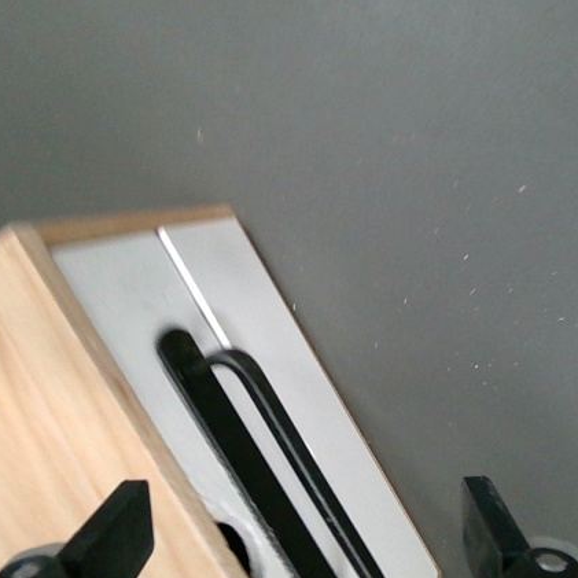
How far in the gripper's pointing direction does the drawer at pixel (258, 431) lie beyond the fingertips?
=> The drawer at pixel (258, 431): 12.1 cm.
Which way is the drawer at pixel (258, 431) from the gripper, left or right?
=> It's left for the drawer at pixel (258, 431).
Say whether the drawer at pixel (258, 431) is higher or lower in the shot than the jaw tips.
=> In the shot, the drawer at pixel (258, 431) appears higher than the jaw tips.
